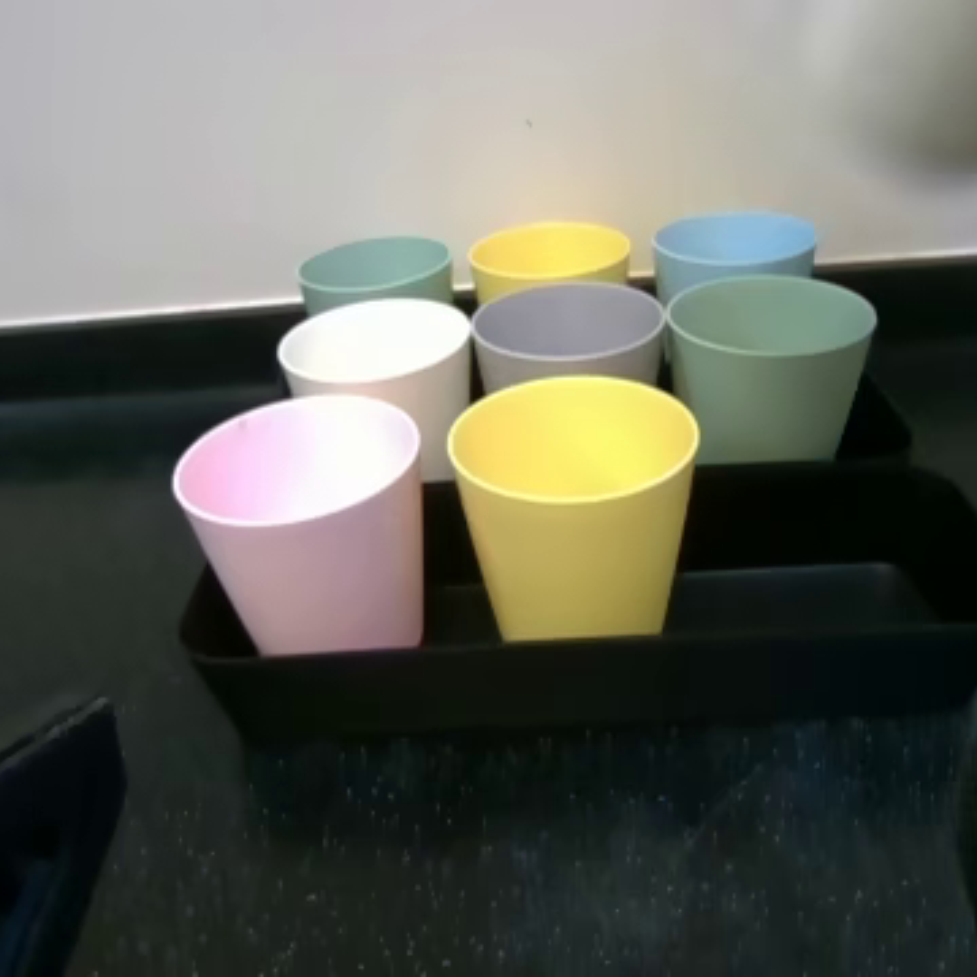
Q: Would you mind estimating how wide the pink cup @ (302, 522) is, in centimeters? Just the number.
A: 6.6
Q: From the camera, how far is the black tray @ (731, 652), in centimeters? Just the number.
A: 26.2
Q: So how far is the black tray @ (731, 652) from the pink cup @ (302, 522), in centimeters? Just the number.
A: 13.1
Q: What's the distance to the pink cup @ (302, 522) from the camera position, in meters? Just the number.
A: 0.241
